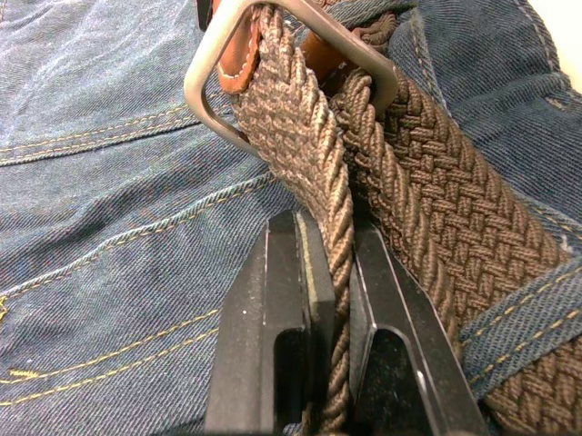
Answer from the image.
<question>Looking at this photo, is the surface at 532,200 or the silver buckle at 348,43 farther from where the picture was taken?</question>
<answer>The surface at 532,200.</answer>
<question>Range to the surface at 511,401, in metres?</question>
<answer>Approximately 0.066 m.</answer>
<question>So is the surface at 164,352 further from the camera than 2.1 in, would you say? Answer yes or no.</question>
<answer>Yes.</answer>
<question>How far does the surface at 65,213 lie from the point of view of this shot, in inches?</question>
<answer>Approximately 5.4 in.</answer>
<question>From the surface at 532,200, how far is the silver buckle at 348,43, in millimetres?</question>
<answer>Approximately 65 mm.</answer>
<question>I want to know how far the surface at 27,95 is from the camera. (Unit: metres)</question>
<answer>Approximately 0.194 m.</answer>
